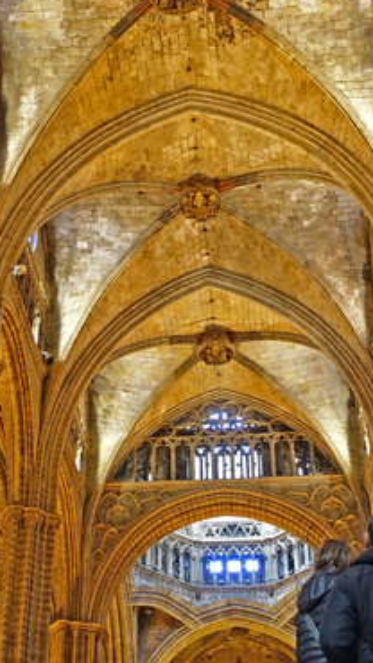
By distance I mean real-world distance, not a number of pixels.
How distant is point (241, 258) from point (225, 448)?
7.09 metres

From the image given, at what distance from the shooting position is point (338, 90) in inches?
736

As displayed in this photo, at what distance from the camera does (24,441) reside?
22.7 meters

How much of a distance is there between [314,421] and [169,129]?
9909 millimetres

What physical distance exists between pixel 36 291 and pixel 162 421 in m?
7.78

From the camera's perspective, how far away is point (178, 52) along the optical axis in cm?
1962

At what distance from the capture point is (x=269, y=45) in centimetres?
1914

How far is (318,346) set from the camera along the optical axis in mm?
24288

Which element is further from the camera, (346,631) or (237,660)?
(237,660)

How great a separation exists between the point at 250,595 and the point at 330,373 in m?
10.8

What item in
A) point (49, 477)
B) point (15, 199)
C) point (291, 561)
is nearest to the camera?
point (15, 199)

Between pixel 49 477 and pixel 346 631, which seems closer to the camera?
pixel 346 631

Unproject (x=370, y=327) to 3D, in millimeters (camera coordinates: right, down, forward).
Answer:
(3906, -116, 23706)

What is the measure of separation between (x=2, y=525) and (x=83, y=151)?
302 inches

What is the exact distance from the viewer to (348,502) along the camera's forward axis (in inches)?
1122

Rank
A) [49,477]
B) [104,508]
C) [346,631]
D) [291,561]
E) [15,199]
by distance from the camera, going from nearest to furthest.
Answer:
[346,631] < [15,199] < [49,477] < [104,508] < [291,561]

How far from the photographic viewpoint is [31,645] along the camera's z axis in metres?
19.9

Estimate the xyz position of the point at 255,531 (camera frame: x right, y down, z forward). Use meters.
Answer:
(2.25, 6.57, 36.97)

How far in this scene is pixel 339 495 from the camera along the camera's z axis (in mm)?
28620

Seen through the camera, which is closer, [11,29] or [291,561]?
[11,29]

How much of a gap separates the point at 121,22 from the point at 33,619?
10.8 metres

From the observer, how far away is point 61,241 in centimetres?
2400

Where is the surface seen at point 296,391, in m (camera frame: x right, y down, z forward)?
(2.80, 1.51, 28.43)
